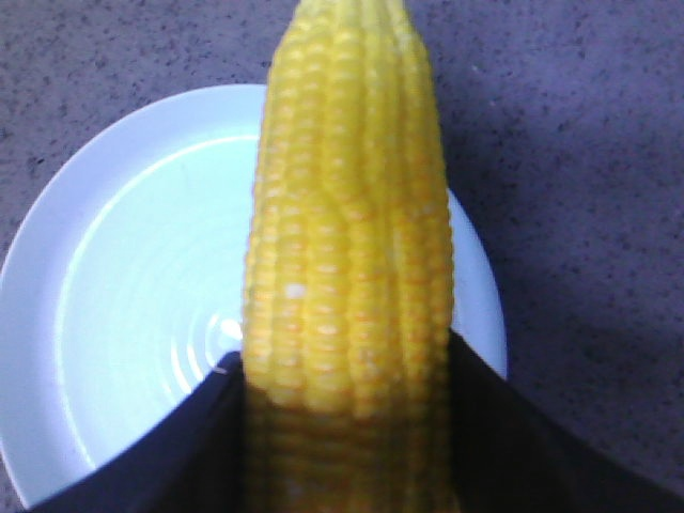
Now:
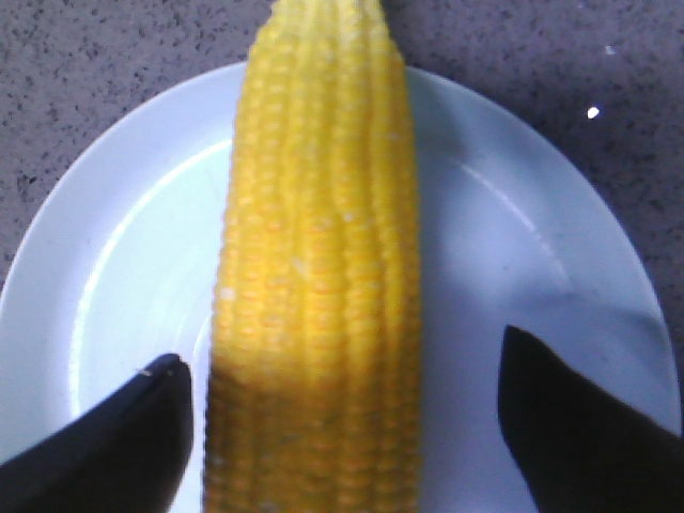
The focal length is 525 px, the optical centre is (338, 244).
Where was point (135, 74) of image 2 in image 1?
[133, 84]
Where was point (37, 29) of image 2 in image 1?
[58, 39]
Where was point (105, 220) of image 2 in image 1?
[97, 198]
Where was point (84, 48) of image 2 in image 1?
[95, 59]
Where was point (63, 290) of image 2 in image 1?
[58, 250]
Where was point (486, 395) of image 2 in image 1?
hidden
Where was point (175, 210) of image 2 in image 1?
[155, 194]
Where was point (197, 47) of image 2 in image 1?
[185, 68]
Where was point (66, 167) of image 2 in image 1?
[70, 153]
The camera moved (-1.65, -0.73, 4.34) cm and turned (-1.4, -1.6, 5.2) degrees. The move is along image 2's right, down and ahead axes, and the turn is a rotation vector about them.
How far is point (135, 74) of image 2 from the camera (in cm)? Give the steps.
In image 1: (133, 84)
Lens distortion: small
With the camera's turn undone = (133, 84) rotated by (1.4, 1.6, -5.2) degrees = (134, 90)
Disparity in y = 90 - 74 = 16 px
Pixels from centre = 90 - 244 = -154 px
Depth = (focal length × move down - pixels from centre × move ahead) / disparity = (525 × (-0.73) - (-154) × 4.34) / 16 = (-383.25 - (-668.36)) / 16 = 285.11 / 16 = 17.8 cm
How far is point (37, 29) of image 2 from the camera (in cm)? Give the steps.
In image 1: (58, 39)
Lens distortion: small
With the camera's turn undone = (58, 39) rotated by (1.4, 1.6, -5.2) degrees = (56, 53)
Disparity in y = 53 - 29 = 24 px
Pixels from centre = 53 - 244 = -191 px
Depth = (focal length × move down - pixels from centre × move ahead) / disparity = (525 × (-0.73) - (-191) × 4.34) / 24 = (-383.25 - (-828.94)) / 24 = 445.69 / 24 = 18.6 cm
